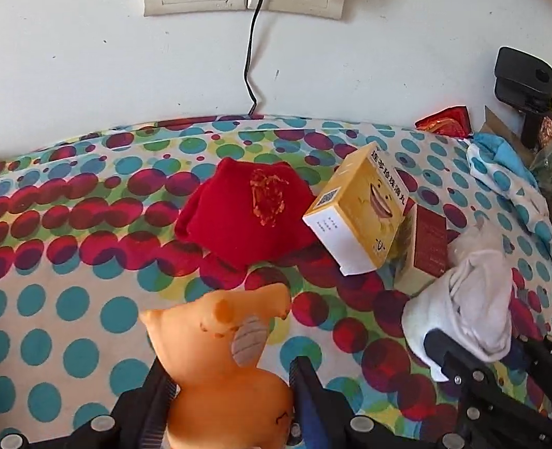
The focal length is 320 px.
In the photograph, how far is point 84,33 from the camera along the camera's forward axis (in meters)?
0.200

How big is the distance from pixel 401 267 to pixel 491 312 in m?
0.078

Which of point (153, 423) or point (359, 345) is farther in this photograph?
point (359, 345)

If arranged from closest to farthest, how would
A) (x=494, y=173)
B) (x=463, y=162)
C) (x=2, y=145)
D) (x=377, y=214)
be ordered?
(x=377, y=214), (x=2, y=145), (x=494, y=173), (x=463, y=162)

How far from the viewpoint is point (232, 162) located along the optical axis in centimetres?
17.7

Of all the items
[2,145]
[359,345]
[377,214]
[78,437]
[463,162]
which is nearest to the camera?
[78,437]

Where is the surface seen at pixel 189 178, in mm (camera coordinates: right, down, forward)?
(-68, -38, 246)

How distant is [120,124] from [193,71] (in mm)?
91

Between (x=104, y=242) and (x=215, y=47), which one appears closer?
(x=104, y=242)

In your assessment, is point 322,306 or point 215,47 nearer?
point 322,306

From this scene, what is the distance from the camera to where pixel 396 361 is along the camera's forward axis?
172 millimetres

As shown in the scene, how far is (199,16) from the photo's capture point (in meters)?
0.222

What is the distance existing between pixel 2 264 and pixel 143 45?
0.704ft

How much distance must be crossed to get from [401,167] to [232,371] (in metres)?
0.271

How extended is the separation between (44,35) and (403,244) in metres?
0.335

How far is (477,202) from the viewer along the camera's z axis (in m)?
0.290

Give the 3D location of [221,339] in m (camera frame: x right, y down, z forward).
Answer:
(-0.016, 0.034, 0.088)

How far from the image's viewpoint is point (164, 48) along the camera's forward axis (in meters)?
0.238

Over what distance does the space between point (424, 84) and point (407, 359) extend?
0.984 feet

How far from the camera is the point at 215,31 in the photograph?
238mm

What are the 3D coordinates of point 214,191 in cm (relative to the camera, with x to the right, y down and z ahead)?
(-3.3, -1.8, 17.4)

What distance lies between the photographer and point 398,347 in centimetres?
17.8

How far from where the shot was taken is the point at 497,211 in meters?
0.291
